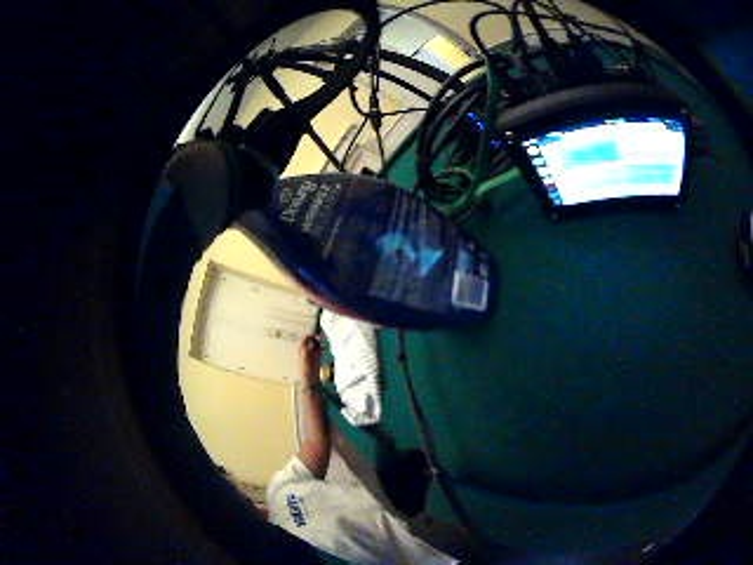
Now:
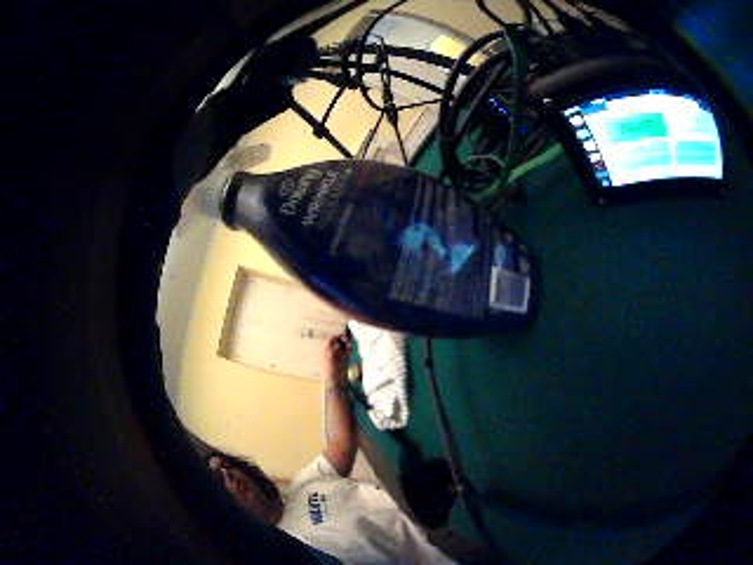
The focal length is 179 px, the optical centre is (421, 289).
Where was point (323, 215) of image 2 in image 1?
[317, 223]
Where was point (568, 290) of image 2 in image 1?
[522, 292]
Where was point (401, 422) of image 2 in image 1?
[374, 418]
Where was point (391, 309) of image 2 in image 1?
[370, 305]
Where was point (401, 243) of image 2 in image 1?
[380, 249]
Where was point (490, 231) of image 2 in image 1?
[455, 241]
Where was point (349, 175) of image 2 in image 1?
[339, 189]
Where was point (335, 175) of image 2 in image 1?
[328, 189]
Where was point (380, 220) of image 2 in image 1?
[363, 229]
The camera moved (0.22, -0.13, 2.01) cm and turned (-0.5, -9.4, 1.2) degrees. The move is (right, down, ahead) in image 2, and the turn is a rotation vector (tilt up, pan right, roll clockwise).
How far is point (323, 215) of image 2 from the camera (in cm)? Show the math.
Same point in image 1: (317, 223)
Lens distortion: too large to triangulate
Estimated depth ≈ 7.0 cm
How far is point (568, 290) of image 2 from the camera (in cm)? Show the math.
Same point in image 1: (522, 292)
Lens distortion: too large to triangulate
Estimated depth ≈ 11.3 cm
